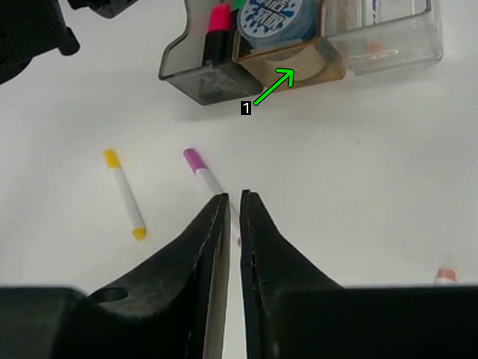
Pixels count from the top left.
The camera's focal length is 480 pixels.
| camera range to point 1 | 409 millimeters |
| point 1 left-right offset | right: 40 millimeters |
